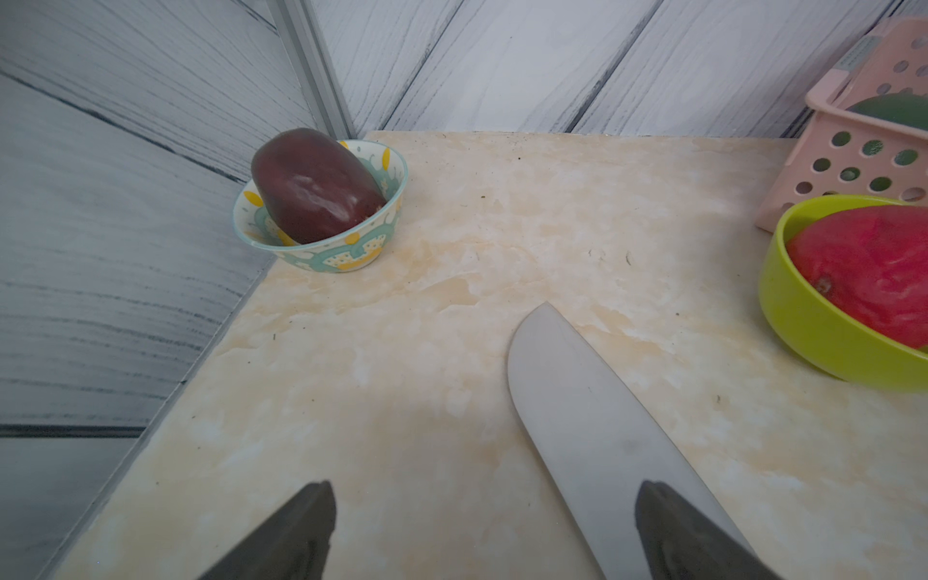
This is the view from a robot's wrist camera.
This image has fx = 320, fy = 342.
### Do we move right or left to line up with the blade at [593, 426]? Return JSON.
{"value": "right"}

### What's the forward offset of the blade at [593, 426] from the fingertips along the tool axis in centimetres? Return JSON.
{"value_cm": 6.4}

